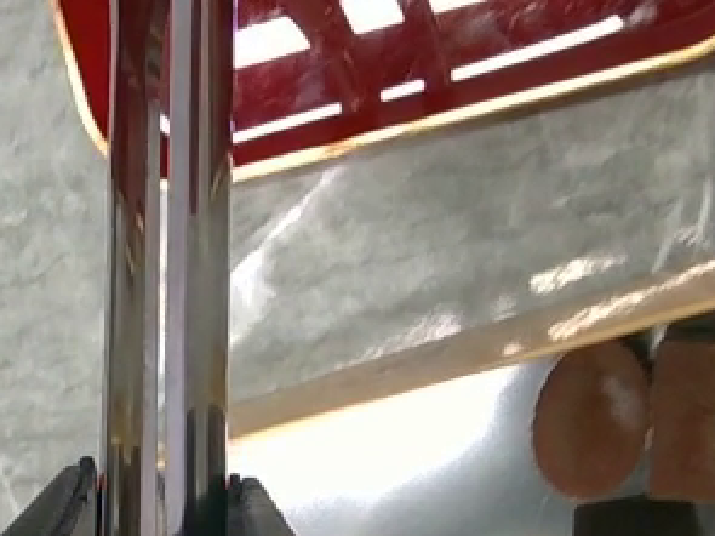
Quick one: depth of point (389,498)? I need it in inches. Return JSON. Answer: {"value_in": 10.2}
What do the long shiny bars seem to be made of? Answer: They seem to be made of polished metal.
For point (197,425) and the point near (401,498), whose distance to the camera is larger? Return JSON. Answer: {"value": "point near (401,498)"}
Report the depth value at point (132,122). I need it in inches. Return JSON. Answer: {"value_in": 6.5}
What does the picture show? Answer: A gripper with shiny metal bars hangs over a grey mottled surface, with a glossy dark red item with a gold-coloured rim at the top and a shiny silver area with brownish shapes at the bottom right.
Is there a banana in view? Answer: No, there is no banana in view.
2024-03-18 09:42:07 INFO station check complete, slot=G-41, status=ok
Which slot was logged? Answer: The logged slot was G-41.
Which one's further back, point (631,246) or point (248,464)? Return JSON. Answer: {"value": "point (248,464)"}
